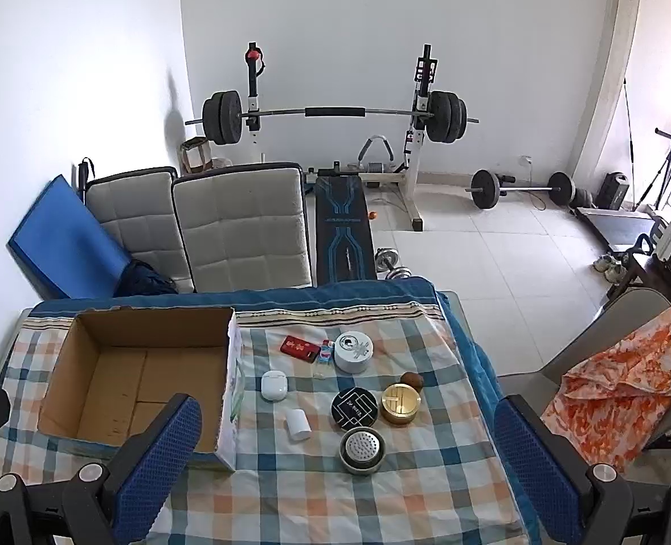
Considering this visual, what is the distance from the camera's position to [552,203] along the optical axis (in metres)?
2.554

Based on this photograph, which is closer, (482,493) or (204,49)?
(482,493)

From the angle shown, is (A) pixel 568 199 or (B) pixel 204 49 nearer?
(B) pixel 204 49

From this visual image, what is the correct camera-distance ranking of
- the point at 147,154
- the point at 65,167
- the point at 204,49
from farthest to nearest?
the point at 204,49, the point at 147,154, the point at 65,167

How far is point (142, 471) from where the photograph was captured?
0.226 ft

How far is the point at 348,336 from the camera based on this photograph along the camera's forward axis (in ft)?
2.035

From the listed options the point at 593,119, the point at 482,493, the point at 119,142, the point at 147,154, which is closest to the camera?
the point at 482,493

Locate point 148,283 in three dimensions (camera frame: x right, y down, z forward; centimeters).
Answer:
(-65.3, 3.1, 110.3)

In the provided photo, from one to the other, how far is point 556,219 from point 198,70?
282.0cm

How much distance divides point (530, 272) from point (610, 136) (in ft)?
5.504

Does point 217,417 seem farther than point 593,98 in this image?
No

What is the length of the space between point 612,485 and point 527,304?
1921 millimetres

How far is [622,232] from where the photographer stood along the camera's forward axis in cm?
218.7

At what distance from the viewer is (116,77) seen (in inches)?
44.11

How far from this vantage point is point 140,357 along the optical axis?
1.983 ft

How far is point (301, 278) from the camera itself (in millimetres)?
1169

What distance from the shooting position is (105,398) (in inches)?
20.85

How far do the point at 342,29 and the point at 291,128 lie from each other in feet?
2.445

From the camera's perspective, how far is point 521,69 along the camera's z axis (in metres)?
1.900

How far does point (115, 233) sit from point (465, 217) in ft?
6.838

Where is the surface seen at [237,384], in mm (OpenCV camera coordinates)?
(-162, 181, 541)

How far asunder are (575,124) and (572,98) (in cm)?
24.7

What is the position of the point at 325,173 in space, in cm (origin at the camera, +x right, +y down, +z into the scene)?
(-6.7, -63.8, 221.4)
